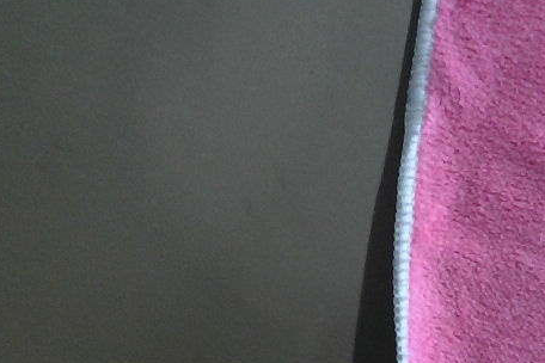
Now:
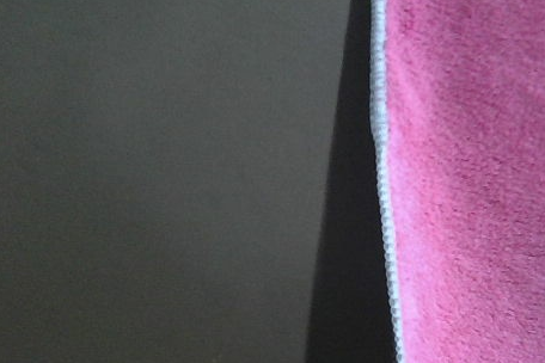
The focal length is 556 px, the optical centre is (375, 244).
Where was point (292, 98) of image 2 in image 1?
[338, 89]
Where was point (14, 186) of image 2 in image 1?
[28, 189]
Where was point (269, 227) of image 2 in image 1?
[311, 236]
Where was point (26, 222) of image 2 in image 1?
[41, 230]
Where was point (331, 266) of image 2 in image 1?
[381, 281]
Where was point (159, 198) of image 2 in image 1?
[189, 203]
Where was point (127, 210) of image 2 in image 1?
[153, 217]
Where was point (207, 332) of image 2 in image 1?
[241, 355]
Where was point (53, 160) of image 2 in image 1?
[71, 160]
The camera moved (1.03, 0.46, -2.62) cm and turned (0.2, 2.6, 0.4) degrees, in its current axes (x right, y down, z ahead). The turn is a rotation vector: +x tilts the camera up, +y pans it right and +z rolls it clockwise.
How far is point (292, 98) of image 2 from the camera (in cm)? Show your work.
In image 1: (338, 89)
Lens distortion: small
With the camera's turn undone = (338, 89) rotated by (-0.2, -2.6, -0.4) degrees = (312, 91)
Parallax in x = 312 - 292 = 20 px
Pixels from centre = 312 - 375 = -63 px
Depth = (focal length × move right - pixels from centre × move ahead) / parallax = (556 × 1.03 - (-63) × (-2.62)) / 20 = (572.68 - 165.06) / 20 = 407.62 / 20 = 20.4 cm
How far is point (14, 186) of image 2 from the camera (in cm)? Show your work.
In image 1: (28, 189)
Lens distortion: small
With the camera's turn undone = (28, 189) rotated by (-0.2, -2.6, -0.4) degrees = (-8, 192)
Parallax in x = -8 - 14 = -22 px
Pixels from centre = -8 - 375 = -383 px
Depth = (focal length × move right - pixels from centre × move ahead) / parallax = (556 × 1.03 - (-383) × (-2.62)) / (-22) = (572.68 - 1003.46) / (-22) = -430.78 / (-22) = 19.6 cm
